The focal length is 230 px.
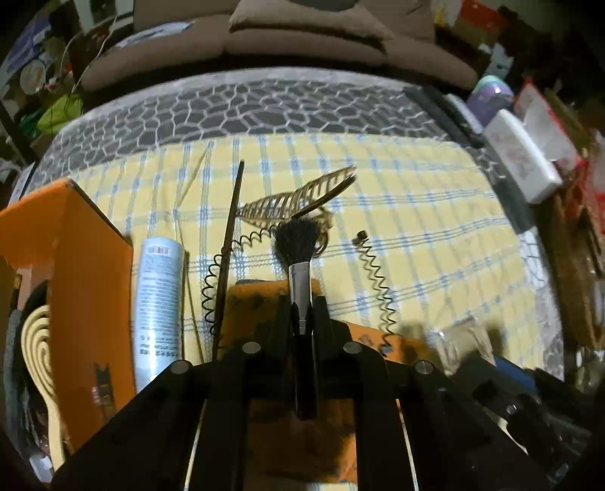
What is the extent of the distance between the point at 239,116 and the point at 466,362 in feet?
1.038

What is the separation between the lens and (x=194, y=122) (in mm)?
241

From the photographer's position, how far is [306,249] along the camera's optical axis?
140mm

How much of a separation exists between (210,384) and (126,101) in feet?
1.473

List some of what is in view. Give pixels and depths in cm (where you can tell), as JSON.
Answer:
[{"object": "tube", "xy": [159, 298], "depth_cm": 12.6}, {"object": "checked cloth", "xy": [435, 212], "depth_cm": 22.0}, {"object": "orange pouch", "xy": [257, 298], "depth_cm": 14.5}, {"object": "orange box", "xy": [91, 272]}, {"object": "brush", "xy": [301, 280], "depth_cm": 12.9}, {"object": "gold clip", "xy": [295, 200]}]

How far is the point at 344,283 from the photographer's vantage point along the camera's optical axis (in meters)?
0.177

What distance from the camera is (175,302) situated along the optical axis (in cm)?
13.6

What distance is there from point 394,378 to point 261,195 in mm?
177

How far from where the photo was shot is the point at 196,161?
0.688 feet

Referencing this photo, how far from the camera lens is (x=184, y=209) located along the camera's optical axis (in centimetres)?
18.5

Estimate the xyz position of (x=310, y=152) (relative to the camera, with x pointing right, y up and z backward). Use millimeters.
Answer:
(11, 97, -232)

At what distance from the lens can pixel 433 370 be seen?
0.200 ft

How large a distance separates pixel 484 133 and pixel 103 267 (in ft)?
1.833

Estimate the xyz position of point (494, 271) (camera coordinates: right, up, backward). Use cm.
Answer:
(22.1, -3.2, -19.8)

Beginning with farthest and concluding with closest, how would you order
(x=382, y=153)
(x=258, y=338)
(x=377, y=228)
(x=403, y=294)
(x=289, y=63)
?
(x=289, y=63)
(x=382, y=153)
(x=377, y=228)
(x=403, y=294)
(x=258, y=338)

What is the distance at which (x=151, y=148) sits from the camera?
21.6 centimetres

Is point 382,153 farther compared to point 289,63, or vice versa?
point 289,63

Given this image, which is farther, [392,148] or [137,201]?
[392,148]
